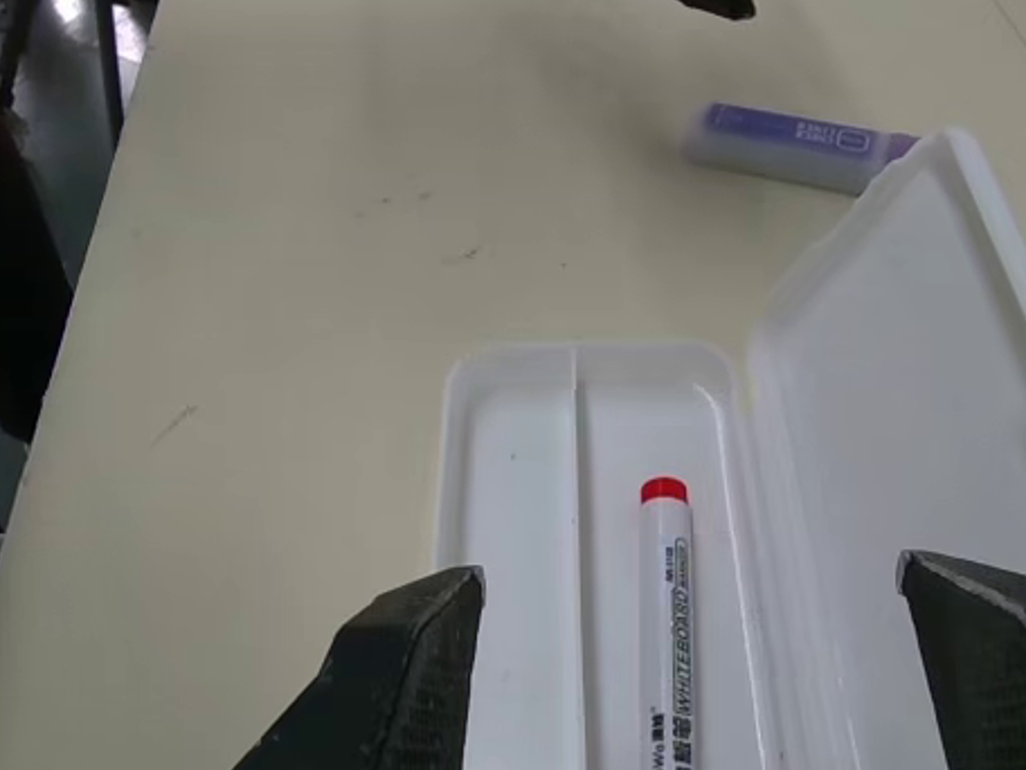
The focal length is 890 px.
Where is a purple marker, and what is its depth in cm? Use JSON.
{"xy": [739, 138], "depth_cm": 32.9}
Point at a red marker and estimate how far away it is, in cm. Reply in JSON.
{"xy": [669, 660], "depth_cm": 21.9}
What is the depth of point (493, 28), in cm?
37.3
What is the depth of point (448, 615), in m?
0.088
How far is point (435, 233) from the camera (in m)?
0.311
